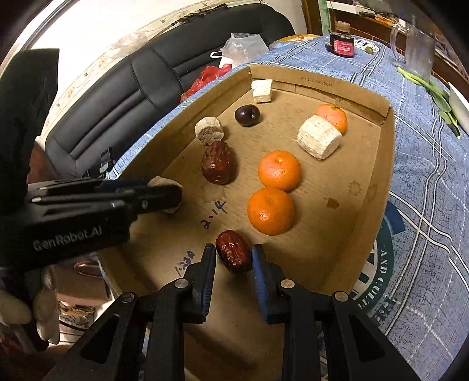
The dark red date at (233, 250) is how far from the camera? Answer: 117 millimeters.
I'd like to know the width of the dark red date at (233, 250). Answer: 21 millimeters.
